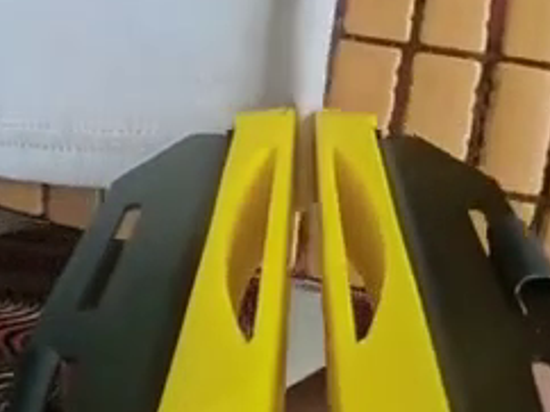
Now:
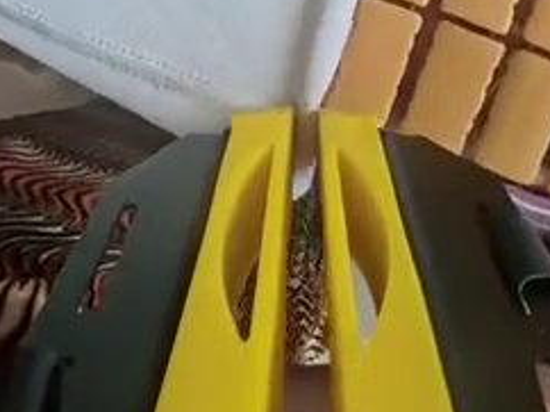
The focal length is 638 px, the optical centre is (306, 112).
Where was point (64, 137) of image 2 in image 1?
out of view
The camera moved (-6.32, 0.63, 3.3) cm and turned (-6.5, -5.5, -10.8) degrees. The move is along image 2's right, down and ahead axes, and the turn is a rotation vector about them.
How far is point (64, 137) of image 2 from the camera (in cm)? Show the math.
Match in image 1: out of view, so can't triangulate
Depth by eye ≈ 52.3 cm
